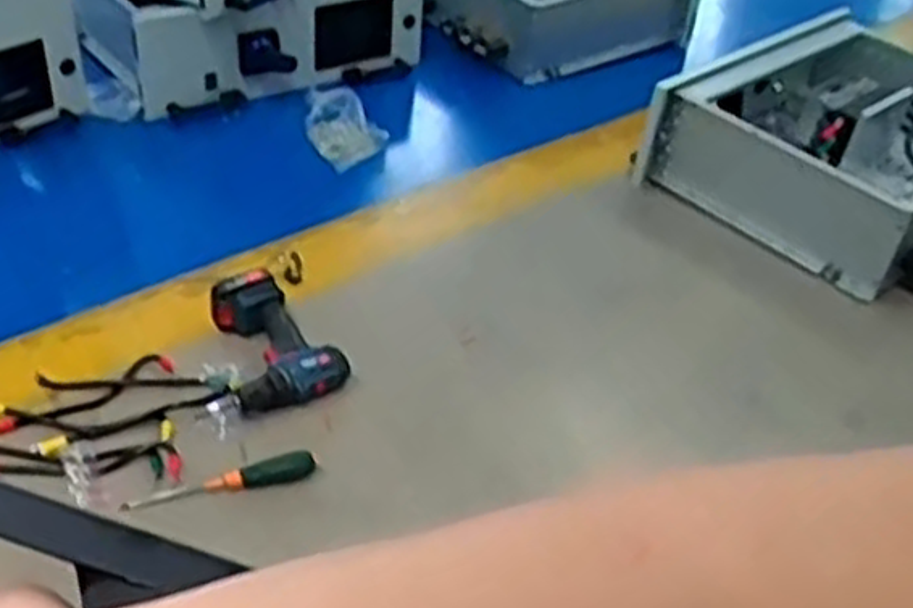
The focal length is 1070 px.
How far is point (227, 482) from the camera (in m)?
1.23
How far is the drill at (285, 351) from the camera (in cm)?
139.5
